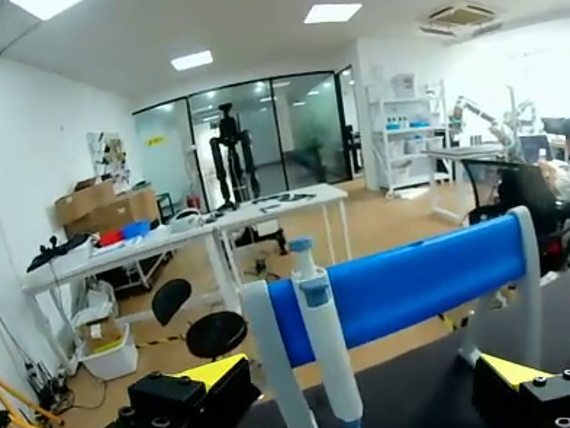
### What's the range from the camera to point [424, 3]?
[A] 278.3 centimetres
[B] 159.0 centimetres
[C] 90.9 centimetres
A

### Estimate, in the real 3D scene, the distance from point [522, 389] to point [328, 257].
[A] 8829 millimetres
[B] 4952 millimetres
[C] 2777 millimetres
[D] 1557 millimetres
C

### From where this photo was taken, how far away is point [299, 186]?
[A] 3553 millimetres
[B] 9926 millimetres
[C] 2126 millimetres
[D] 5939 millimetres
D

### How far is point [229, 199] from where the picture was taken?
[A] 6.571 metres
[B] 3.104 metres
B

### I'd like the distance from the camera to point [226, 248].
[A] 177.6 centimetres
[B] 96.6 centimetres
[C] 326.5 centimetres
A

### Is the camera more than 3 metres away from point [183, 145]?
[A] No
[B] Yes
B

